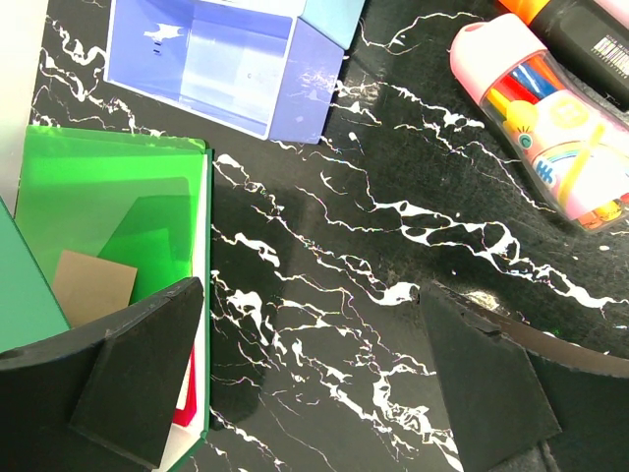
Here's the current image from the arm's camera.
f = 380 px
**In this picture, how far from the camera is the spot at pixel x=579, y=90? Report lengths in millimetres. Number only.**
194

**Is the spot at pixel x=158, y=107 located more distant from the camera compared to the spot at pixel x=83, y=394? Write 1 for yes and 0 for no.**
1

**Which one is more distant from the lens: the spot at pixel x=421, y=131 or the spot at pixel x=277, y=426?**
spot at pixel x=277, y=426

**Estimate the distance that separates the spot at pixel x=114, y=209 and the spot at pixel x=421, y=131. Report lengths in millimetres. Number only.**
335

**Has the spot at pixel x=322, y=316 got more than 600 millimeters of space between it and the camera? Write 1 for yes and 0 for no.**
0

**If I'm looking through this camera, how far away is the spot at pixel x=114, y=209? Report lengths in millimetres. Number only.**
419

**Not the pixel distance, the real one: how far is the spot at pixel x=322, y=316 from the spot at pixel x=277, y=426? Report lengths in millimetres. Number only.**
118

